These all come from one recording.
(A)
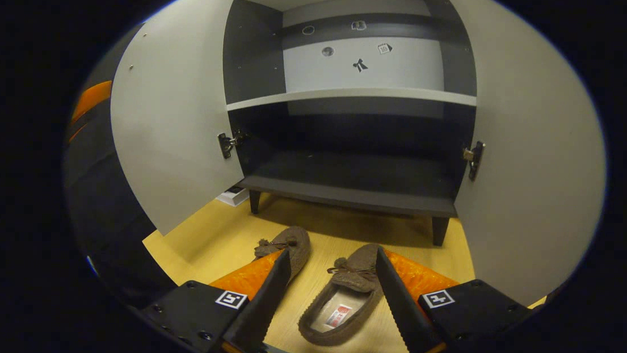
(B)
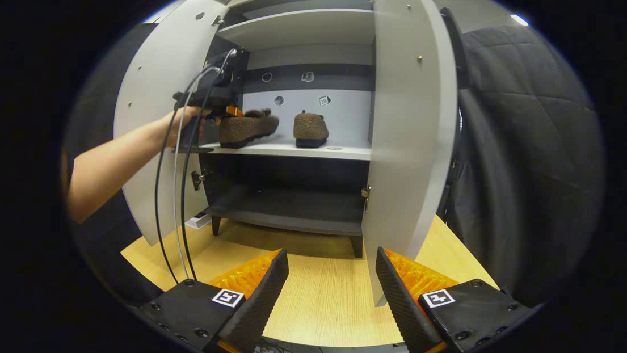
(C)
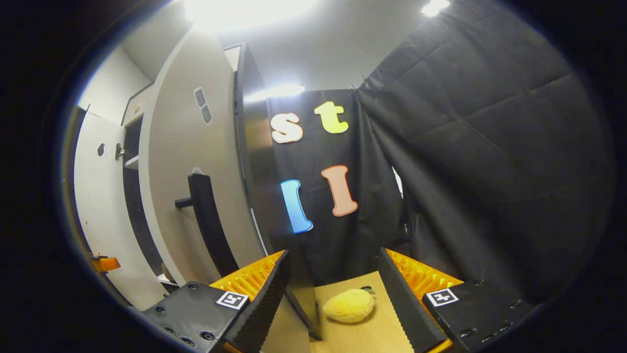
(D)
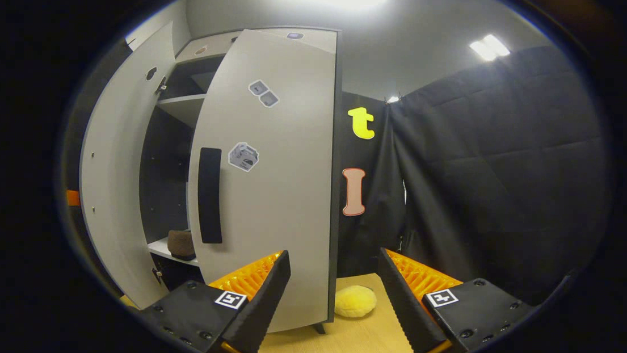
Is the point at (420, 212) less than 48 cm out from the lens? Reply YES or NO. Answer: NO.
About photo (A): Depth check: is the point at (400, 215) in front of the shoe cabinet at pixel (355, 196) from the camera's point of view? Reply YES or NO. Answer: NO.
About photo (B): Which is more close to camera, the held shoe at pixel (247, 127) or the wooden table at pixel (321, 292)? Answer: The wooden table.
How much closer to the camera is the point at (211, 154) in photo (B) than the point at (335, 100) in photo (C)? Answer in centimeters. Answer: 73.3 cm.
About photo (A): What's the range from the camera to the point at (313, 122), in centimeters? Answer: 56.8 cm.
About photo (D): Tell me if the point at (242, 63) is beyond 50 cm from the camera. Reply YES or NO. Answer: NO.
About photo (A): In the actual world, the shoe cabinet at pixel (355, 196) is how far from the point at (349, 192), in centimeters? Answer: 1.6 cm.
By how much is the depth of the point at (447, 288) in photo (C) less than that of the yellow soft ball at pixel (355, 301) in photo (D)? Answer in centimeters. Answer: 40.7 cm.
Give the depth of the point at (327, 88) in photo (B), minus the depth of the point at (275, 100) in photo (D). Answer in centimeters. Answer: 31.4 cm.
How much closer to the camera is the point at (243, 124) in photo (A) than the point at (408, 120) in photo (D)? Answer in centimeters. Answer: 66.2 cm.
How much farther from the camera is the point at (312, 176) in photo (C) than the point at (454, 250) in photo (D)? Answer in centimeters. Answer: 46.3 cm.
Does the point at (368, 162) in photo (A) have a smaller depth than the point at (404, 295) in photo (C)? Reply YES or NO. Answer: NO.
